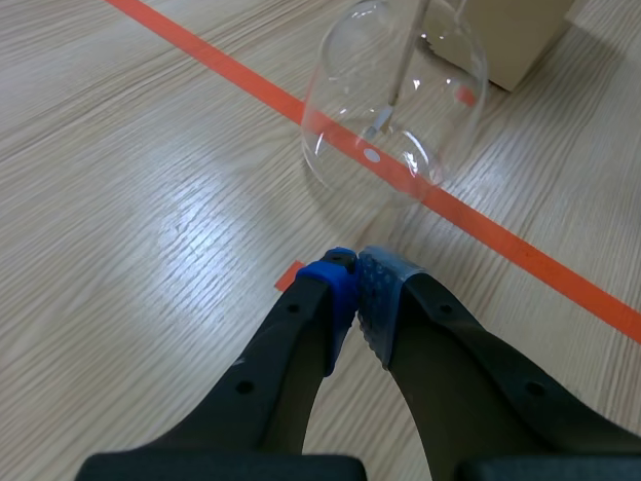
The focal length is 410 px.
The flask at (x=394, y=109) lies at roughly 0.190 m from the camera.
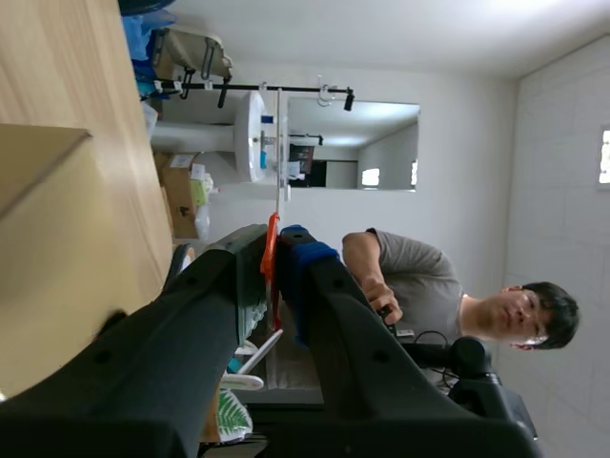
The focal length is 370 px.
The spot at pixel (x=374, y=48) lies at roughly 2.055 m from the camera.
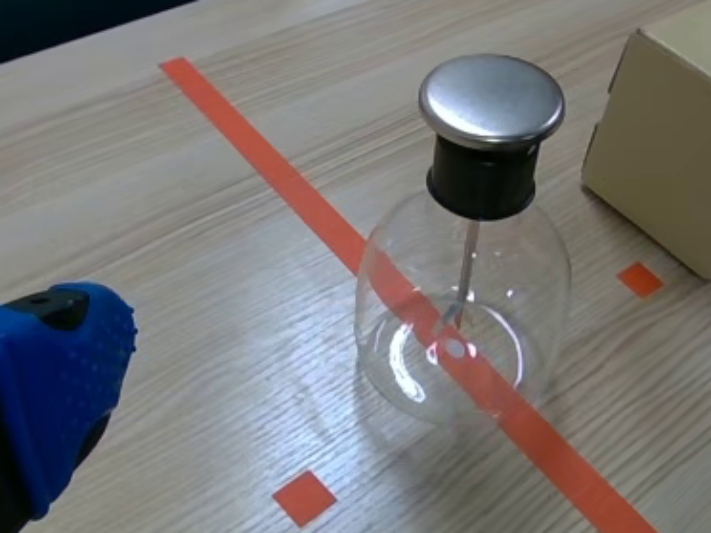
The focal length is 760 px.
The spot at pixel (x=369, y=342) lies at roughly 0.329 m from the camera.
